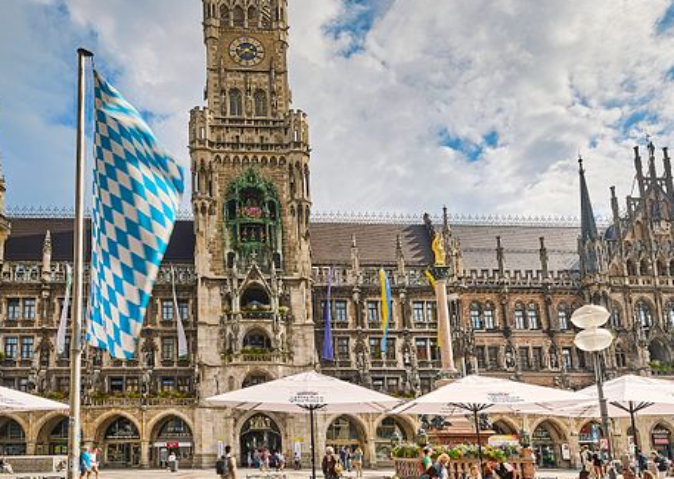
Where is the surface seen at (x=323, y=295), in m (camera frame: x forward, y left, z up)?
(60.65, 1.13, -4.67)

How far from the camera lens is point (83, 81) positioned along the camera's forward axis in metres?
10.3

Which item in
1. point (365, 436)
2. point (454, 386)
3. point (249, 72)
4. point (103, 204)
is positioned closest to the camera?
point (103, 204)

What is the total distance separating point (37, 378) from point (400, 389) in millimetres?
27269

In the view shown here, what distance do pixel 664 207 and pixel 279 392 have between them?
5753cm

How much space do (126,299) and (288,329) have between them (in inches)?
1777

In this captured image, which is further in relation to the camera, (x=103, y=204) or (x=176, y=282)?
(x=176, y=282)

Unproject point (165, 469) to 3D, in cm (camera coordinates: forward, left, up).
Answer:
(5010, 1181, -1583)

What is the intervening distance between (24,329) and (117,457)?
1247 centimetres

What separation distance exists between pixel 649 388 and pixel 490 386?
4.17 meters

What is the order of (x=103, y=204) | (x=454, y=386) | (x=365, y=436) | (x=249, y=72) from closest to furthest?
(x=103, y=204)
(x=454, y=386)
(x=365, y=436)
(x=249, y=72)

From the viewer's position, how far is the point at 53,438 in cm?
5178

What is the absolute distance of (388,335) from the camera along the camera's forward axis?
60056mm

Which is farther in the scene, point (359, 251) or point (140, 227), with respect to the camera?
point (359, 251)

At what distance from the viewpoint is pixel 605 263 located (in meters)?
63.5

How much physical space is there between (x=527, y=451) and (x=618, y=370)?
3662 cm

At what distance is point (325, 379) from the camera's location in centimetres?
1989

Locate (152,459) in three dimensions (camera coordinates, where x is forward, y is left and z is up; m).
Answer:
(51.86, 13.18, -15.66)

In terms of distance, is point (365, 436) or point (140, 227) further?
point (365, 436)

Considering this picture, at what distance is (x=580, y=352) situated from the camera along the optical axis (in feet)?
206

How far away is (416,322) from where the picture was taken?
61.1 meters

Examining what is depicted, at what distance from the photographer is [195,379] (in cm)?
5368

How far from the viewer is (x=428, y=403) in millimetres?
20266
